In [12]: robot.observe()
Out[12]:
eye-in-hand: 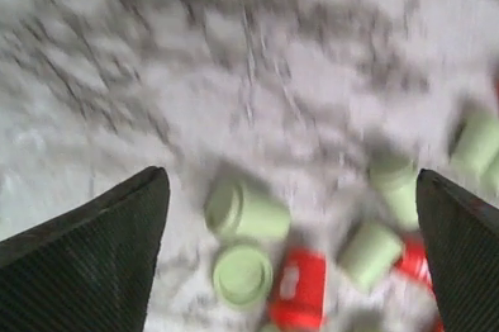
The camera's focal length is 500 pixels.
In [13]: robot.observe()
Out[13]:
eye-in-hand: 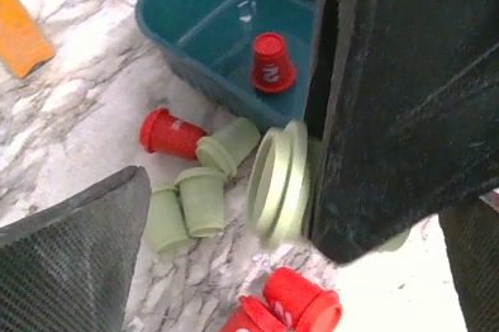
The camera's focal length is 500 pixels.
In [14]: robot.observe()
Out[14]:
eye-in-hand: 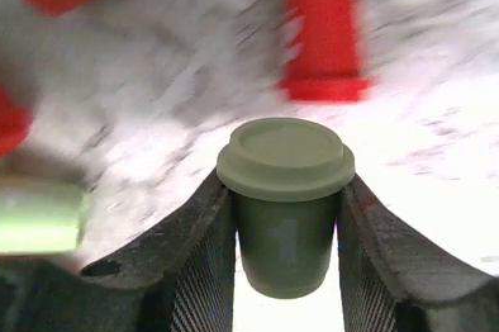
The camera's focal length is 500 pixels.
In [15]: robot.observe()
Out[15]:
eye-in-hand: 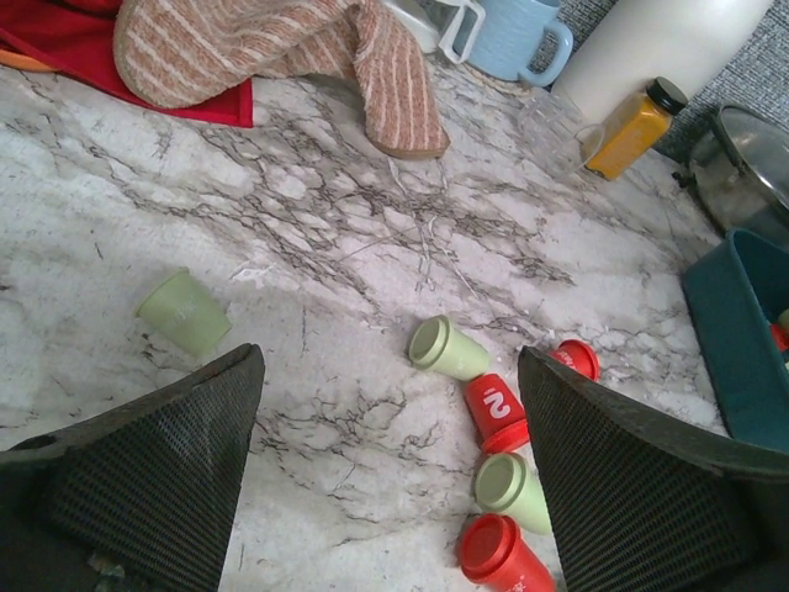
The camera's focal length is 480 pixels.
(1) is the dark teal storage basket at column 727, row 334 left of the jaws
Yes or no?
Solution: no
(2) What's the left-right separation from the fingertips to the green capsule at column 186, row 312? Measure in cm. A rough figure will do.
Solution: left: 9 centimetres
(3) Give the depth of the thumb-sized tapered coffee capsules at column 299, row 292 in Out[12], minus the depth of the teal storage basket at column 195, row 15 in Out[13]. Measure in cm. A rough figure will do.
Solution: -17 centimetres
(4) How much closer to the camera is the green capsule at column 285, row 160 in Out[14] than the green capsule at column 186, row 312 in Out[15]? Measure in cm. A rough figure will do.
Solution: 10 centimetres
